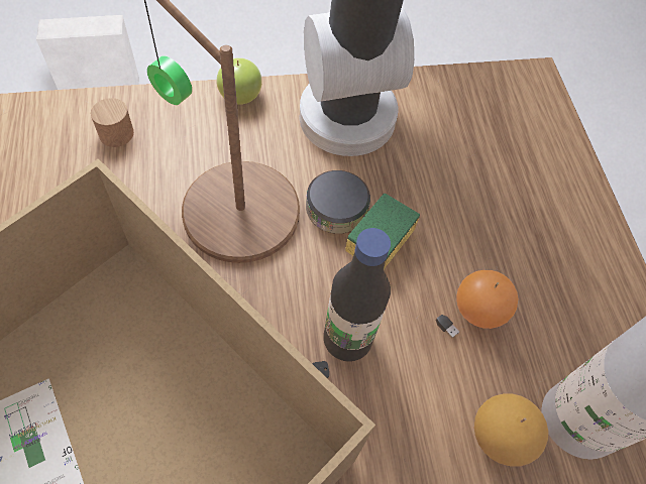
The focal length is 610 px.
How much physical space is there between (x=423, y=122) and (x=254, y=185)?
28.1 centimetres

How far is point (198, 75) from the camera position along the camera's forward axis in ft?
6.773

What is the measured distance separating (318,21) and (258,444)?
50.9cm

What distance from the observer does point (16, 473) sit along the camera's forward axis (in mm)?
638

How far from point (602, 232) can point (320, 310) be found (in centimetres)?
40.1

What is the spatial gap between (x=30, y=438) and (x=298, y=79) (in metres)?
0.630

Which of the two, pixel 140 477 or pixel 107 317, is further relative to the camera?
pixel 107 317

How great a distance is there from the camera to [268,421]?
68.5 centimetres

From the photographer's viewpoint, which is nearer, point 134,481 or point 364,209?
point 134,481

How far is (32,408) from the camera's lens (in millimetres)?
673

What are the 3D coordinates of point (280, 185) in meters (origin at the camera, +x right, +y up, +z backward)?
(-0.059, 0.078, -0.837)

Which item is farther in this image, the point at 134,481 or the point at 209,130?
the point at 209,130

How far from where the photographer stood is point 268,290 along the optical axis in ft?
2.529

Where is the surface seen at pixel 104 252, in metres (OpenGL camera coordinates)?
(-0.277, -0.013, -0.758)

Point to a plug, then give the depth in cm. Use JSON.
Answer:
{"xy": [446, 326], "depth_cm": 75.2}

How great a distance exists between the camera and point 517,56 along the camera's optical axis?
2195mm

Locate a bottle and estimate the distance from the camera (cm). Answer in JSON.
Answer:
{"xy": [358, 298], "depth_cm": 59.8}

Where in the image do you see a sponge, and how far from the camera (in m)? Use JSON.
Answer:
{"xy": [388, 221], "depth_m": 0.790}

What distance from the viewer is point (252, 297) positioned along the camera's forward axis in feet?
2.508

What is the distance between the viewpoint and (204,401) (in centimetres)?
69.1
